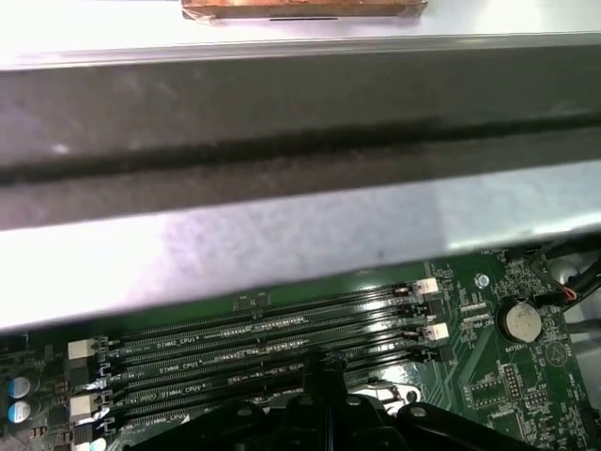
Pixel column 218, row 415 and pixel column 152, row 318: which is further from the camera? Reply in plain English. Between pixel column 218, row 415 and pixel column 152, row 318, the more distant from the lens is pixel column 152, row 318.
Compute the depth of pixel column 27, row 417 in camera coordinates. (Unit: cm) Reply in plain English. In camera coordinates, pixel column 27, row 417 has a depth of 14.4 centimeters.
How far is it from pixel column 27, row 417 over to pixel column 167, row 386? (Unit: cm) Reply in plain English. The real-world distance between pixel column 27, row 417 and pixel column 167, row 386 is approximately 5.2 centimeters.
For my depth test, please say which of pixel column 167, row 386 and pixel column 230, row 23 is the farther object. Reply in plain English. Comparing how far pixel column 167, row 386 and pixel column 230, row 23 are from the camera, the farther is pixel column 230, row 23.
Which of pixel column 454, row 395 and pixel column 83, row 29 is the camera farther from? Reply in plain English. Of the two, pixel column 454, row 395 and pixel column 83, row 29, the farther is pixel column 83, row 29.
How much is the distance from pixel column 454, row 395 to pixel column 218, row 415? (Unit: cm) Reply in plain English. Pixel column 454, row 395 and pixel column 218, row 415 are 14.0 centimeters apart.
